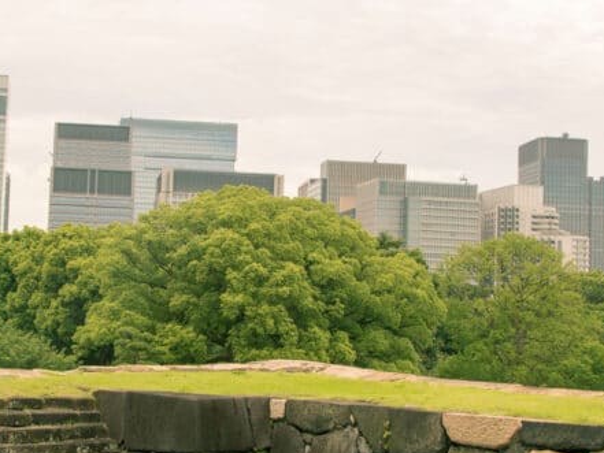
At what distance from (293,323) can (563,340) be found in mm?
16027

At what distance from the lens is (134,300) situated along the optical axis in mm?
32034

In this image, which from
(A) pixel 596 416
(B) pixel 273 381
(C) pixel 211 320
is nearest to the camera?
(A) pixel 596 416

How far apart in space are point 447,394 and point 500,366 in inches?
1267

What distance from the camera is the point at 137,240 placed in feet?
109

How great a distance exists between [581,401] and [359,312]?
929 inches

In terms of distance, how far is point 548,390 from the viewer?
10.3 metres

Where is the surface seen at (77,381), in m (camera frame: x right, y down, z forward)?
(-2.67, 1.84, 12.07)

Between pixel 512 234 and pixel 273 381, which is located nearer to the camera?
pixel 273 381

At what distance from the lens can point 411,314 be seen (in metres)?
33.9

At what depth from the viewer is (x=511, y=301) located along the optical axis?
43192 mm

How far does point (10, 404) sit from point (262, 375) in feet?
11.0

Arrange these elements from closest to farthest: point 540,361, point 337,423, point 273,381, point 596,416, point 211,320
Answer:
point 596,416
point 337,423
point 273,381
point 211,320
point 540,361

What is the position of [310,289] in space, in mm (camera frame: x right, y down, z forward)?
(220, 1871, 30613)

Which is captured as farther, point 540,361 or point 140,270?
point 540,361

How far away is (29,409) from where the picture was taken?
10.5 m

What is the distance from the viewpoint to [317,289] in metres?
31.9

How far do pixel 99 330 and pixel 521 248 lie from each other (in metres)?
20.5

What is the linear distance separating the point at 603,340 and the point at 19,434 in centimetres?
4037

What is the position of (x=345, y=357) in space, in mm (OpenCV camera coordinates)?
(1266, 3885, 30611)

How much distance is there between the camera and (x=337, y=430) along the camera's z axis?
9.69m

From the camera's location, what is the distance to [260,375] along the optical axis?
496 inches

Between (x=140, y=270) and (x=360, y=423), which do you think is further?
(x=140, y=270)
